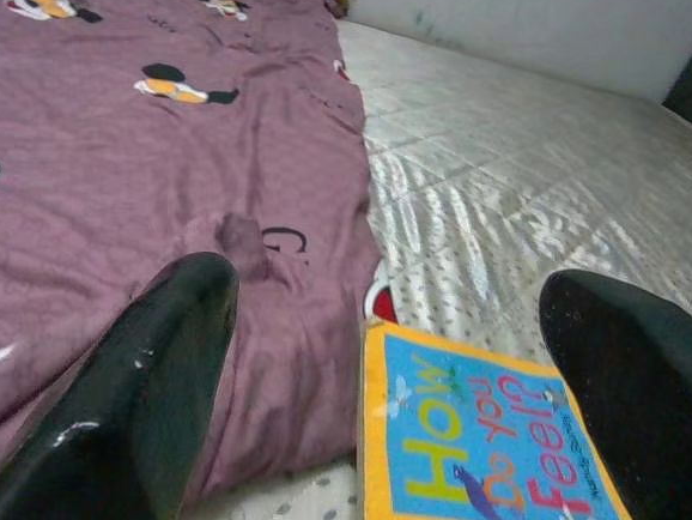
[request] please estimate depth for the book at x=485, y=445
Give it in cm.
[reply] Around 31.3 cm.
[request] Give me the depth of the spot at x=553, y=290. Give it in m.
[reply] The spot at x=553, y=290 sits about 0.096 m away.
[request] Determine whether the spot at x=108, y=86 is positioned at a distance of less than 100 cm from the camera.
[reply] yes
